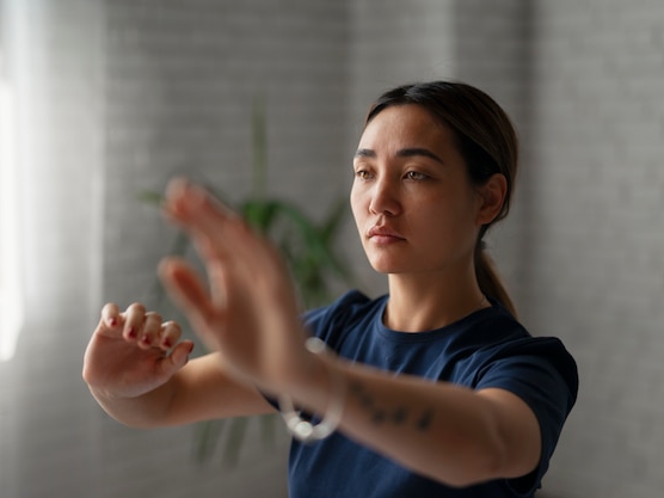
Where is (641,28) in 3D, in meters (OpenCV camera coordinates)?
(1.17, -0.83, 3.76)

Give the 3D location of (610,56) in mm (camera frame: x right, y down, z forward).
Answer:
(1079, -744, 3860)

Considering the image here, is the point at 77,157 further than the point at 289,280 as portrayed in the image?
Yes

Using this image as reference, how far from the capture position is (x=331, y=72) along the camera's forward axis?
13.8ft

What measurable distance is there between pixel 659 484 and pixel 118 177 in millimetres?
2352

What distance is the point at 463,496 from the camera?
1.60 m

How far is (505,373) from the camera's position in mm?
1516

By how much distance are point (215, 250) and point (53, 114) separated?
2.27m

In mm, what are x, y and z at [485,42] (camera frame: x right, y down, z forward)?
(620, -835, 4035)

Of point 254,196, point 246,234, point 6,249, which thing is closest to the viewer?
point 246,234

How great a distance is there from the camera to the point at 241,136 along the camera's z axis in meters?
3.83

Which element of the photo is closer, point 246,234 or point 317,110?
point 246,234

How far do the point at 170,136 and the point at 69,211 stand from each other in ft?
1.68

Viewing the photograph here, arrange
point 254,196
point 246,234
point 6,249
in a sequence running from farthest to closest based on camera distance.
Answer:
point 254,196
point 6,249
point 246,234

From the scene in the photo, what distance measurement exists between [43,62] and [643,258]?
7.58 feet

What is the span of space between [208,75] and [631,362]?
6.47 ft

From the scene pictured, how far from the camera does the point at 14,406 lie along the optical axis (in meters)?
3.13

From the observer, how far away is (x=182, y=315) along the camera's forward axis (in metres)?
3.32

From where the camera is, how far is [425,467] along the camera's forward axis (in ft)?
3.89

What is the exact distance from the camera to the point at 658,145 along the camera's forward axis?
377cm

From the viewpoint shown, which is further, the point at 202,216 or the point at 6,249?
the point at 6,249

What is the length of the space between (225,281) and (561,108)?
318cm

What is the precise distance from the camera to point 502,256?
4.17 m
